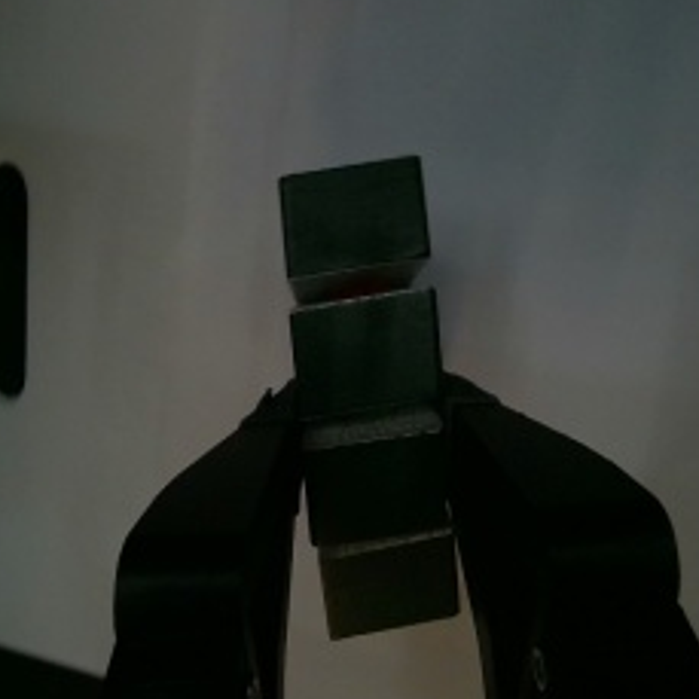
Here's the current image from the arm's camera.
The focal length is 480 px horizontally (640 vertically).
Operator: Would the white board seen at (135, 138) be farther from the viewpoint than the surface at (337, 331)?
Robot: Yes
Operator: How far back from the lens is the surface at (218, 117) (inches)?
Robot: It's 7.7 in away.
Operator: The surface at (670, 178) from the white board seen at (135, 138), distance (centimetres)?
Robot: The distance is about 21.3 cm.
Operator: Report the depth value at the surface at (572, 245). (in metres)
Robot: It's roughly 0.183 m from the lens.
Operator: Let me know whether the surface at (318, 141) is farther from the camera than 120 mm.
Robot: Yes
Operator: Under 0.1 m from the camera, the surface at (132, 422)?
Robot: No
